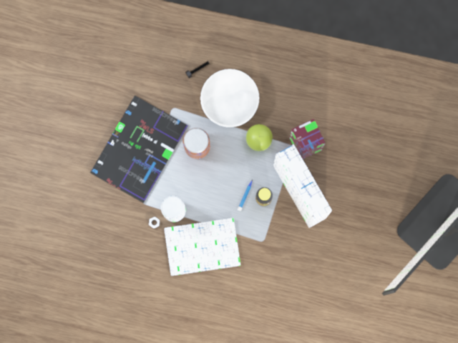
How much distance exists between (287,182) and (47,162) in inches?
25.88

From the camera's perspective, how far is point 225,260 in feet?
15.781

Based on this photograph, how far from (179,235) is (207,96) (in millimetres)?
380

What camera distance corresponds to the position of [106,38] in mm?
4880

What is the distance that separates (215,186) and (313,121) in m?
0.352

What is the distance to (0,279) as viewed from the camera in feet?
15.820

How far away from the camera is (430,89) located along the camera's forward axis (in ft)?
15.961

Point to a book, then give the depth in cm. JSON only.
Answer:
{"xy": [202, 246], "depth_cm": 481.4}

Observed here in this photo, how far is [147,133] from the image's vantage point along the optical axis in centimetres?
484.4

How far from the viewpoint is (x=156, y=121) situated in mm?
4847

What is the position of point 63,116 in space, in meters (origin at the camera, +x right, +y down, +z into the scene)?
(-0.445, -0.149, 4.861)

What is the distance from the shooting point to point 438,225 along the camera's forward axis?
4.822m

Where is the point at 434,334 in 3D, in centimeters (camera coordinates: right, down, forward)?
(54.4, 43.4, 480.6)

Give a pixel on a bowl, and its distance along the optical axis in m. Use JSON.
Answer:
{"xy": [230, 98], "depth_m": 4.860}

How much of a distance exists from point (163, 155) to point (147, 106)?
14.0 cm

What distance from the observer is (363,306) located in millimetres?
4813
